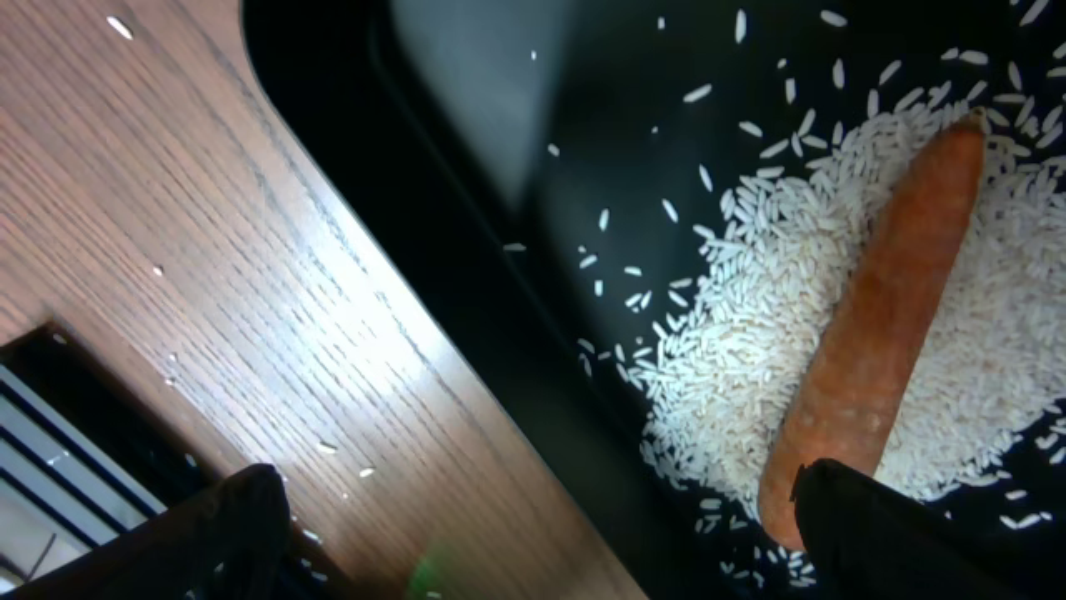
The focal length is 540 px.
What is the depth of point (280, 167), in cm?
16.1
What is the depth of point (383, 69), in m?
0.142
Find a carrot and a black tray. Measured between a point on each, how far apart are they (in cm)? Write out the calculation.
Carrot: pixel (845, 405), depth ≈ 14.4 cm
Black tray: pixel (420, 102), depth ≈ 14.5 cm
Difference in the image plane ≈ 14.0 cm
Depth difference = 14.5 - 14.4 = 0.1 cm
Distance = √(difference in the image plane² + depth difference²) = √(14.0² + 0.1²) = 14.0 cm
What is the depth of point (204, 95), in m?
0.154
